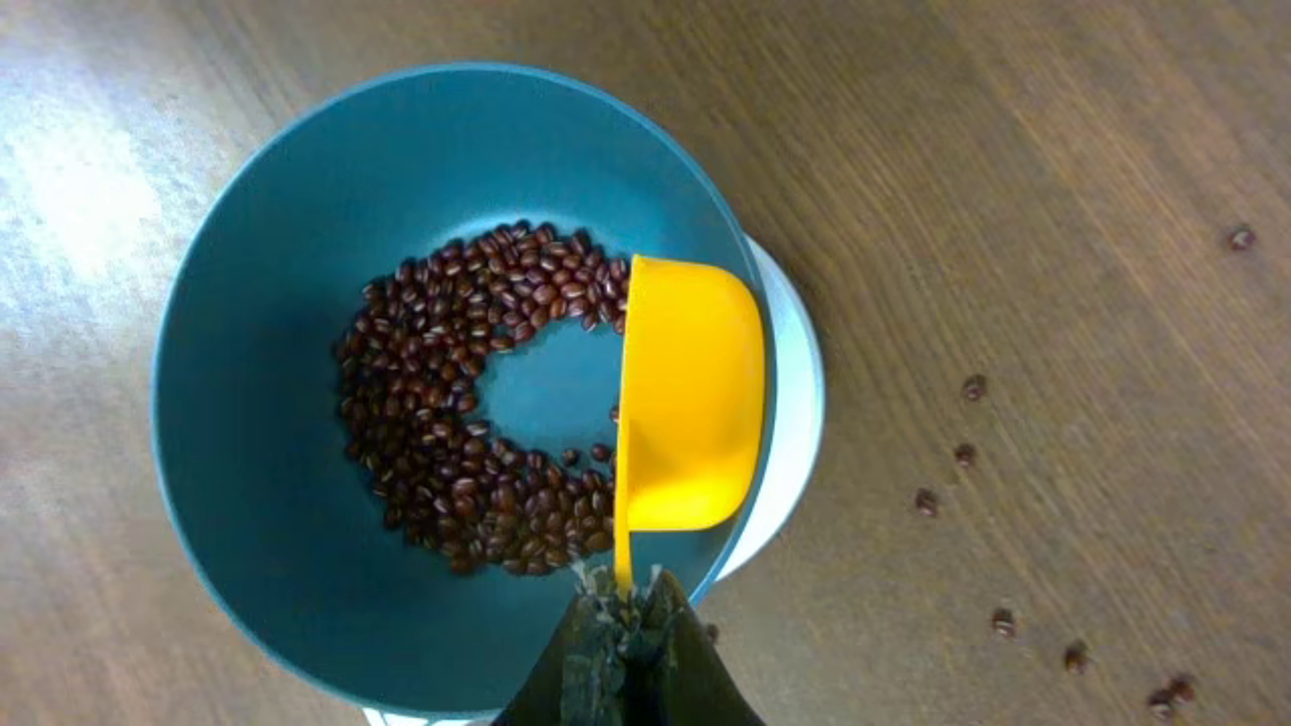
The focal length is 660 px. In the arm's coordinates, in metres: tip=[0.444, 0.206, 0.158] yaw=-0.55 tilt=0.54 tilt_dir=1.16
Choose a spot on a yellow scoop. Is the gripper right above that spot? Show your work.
Yellow scoop: pixel (692, 390)
Spot straight below the gripper: (677, 492)
Gap right in the image ≈ 0.007 m
Gap up in the image ≈ 0.033 m
Image right, in the arm's axes = (cos(yaw), sin(yaw)) = (cos(-0.55), sin(-0.55)) = (0.853, -0.523)
Image up, in the arm's axes = (-sin(yaw), cos(yaw)) = (0.523, 0.853)
Move = gap right × image right + gap up × image up = 0.007 × (0.853, -0.523) + 0.033 × (0.523, 0.853) = (0.023, 0.024) m
Goal = tip + move = (0.444, 0.206) + (0.023, 0.024) = (0.467, 0.230) m
Length of the move = √(0.023² + 0.024²) = 0.033 m
Lined up (within 0.02 m)? 0.033 ≥ 0.02, so no
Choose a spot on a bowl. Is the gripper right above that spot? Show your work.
Bowl: pixel (458, 148)
Spot straight below the gripper: (677, 492)
Gap right in the image ≈ -0.067 m
Gap up in the image ≈ 0.114 m
Image right, in the arm's axes = (cos(yaw), sin(yaw)) = (cos(-0.55), sin(-0.55)) = (0.853, -0.523)
Image up, in the arm's axes = (-sin(yaw), cos(yaw)) = (0.523, 0.853)
Move = gap right × image right + gap up × image up = -0.067 × (0.853, -0.523) + 0.114 × (0.523, 0.853) = (0.002, 0.132) m
Goal = tip + move = (0.444, 0.206) + (0.002, 0.132) = (0.446, 0.338) m
Length of the move = √(0.002² + 0.132²) = 0.132 m
Lined up (within 0.02 m)? 0.132 ≥ 0.02, so no
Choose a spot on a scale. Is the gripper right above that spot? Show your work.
Scale: pixel (799, 370)
Spot straight below the gripper: (677, 492)
Gap right in the image ≈ 0.042 m
Gap up in the image ≈ 0.046 m
Image right, in the arm's axes = (cos(yaw), sin(yaw)) = (cos(-0.55), sin(-0.55)) = (0.853, -0.523)
Image up, in the arm's axes = (-sin(yaw), cos(yaw)) = (0.523, 0.853)
Move = gap right × image right + gap up × image up = 0.042 × (0.853, -0.523) + 0.046 × (0.523, 0.853) = (0.060, 0.017) m
Goal = tip + move = (0.444, 0.206) + (0.060, 0.017) = (0.504, 0.223) m
Length of the move = √(0.060² + 0.017²) = 0.062 m
Lined up (within 0.02 m)? 0.062 ≥ 0.02, so no
